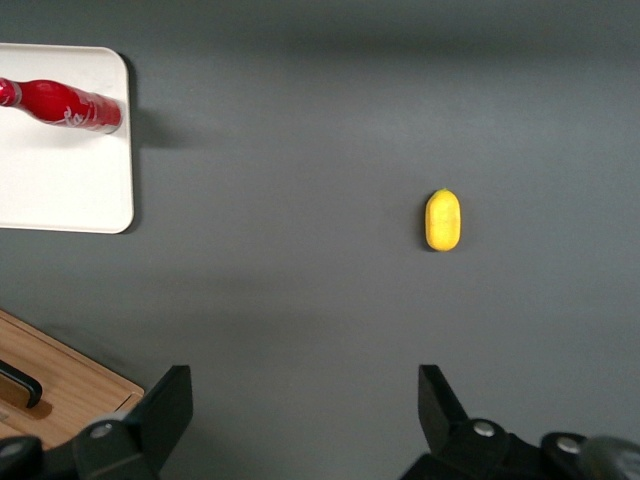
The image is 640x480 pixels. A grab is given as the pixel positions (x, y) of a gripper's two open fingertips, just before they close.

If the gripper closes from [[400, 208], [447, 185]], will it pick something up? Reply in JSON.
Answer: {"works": false, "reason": "slips"}

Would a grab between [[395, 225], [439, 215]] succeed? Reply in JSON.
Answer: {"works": false, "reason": "finger_hits_object"}

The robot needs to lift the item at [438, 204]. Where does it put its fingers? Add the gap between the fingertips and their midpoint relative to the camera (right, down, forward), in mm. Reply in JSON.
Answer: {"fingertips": [[416, 221], [461, 217]], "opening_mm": 65, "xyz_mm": [164, -30, 555]}

